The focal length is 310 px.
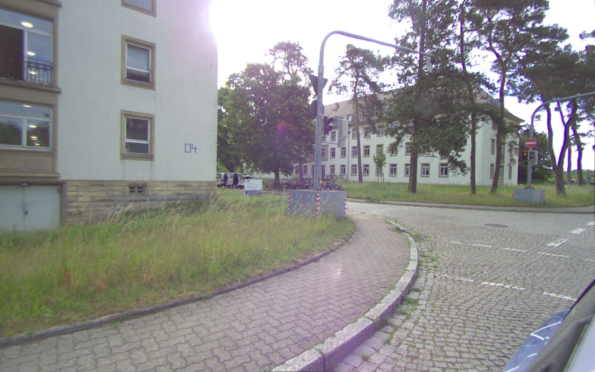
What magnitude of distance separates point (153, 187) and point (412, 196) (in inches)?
676

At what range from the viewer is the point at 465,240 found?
8166mm

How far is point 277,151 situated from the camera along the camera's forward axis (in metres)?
32.2

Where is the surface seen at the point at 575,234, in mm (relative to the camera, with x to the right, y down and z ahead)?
(8133, 1446, 8876)

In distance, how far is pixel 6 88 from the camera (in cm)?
1212

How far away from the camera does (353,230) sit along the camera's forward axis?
332 inches

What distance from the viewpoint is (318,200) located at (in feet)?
30.9

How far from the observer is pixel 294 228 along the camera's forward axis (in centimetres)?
660

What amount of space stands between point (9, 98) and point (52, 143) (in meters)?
2.09

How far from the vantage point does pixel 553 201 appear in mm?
20694

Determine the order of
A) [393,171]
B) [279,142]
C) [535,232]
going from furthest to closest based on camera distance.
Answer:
[393,171]
[279,142]
[535,232]

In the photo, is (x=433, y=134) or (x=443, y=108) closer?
(x=433, y=134)

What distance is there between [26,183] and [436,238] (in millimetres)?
15594

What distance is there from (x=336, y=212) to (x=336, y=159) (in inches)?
2189

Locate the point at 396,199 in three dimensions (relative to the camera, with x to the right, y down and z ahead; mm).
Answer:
(7086, 1127, 21082)

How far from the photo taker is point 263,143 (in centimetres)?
2908

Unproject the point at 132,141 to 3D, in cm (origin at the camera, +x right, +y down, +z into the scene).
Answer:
(-793, -194, 1516)

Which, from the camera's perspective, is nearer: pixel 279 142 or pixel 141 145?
pixel 141 145

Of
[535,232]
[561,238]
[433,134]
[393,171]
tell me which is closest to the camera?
[561,238]

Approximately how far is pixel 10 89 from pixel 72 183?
13.6ft

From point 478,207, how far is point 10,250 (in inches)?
775

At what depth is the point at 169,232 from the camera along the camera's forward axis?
19.4 ft

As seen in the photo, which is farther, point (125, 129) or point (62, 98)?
point (125, 129)
